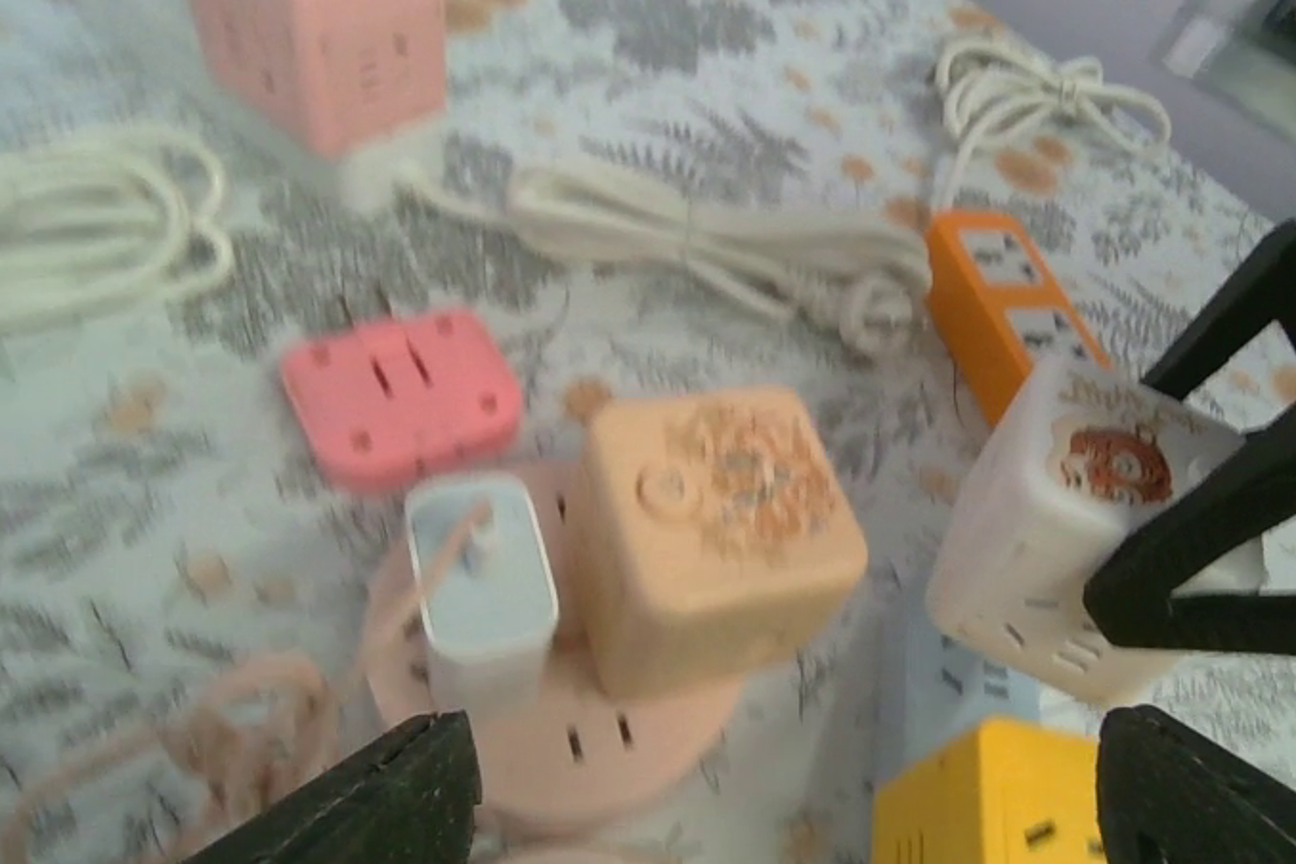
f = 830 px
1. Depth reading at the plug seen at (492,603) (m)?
0.174 metres
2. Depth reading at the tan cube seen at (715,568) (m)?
0.175 metres
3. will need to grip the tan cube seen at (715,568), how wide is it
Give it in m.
0.068 metres
